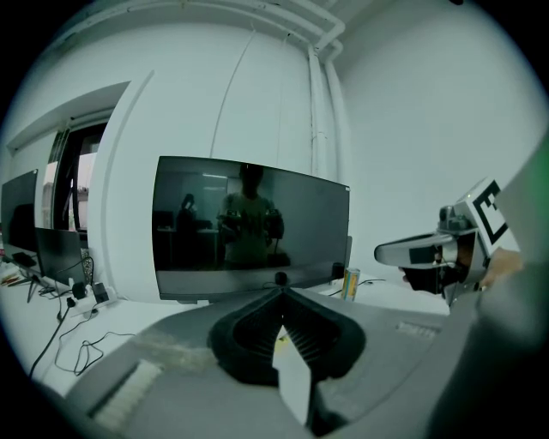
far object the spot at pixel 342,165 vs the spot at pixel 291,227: spot at pixel 342,165
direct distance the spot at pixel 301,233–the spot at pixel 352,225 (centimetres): 47.2
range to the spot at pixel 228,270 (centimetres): 30.7
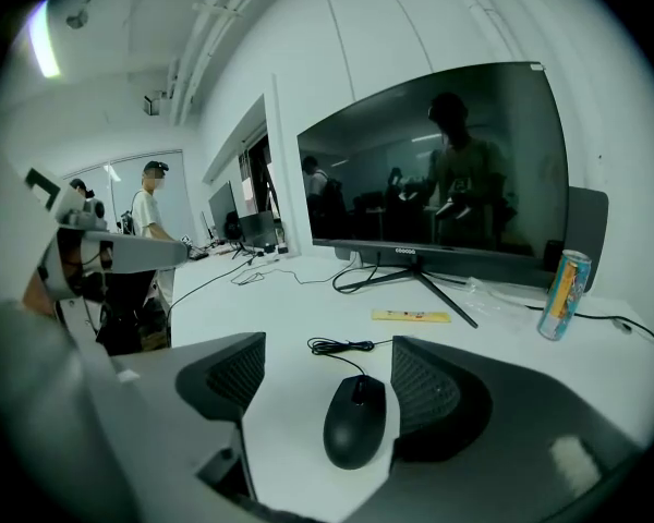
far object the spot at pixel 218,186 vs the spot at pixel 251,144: spot at pixel 218,186
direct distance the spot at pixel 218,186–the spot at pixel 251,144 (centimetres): 116.4
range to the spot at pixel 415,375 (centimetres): 6.0
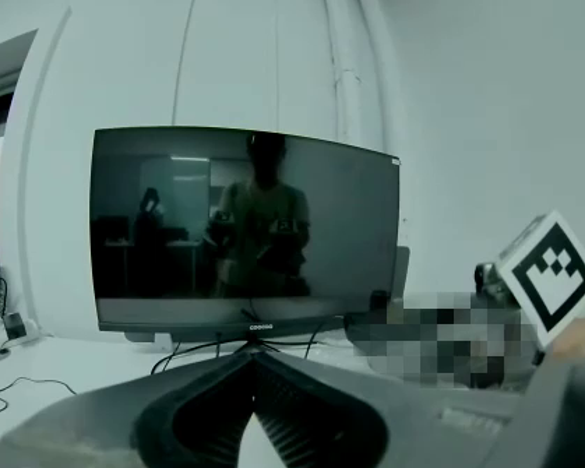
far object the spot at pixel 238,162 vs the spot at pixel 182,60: spot at pixel 182,60
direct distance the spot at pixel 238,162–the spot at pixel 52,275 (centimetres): 61.1
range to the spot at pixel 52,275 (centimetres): 34.1
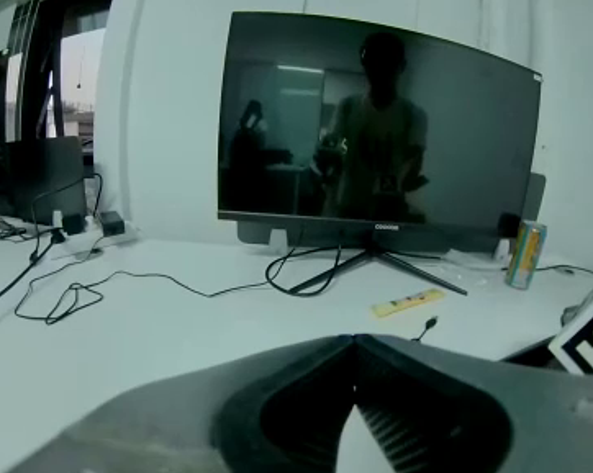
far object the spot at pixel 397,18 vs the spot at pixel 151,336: spot at pixel 397,18
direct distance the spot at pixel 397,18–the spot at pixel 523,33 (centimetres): 44.2
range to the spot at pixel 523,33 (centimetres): 40.2
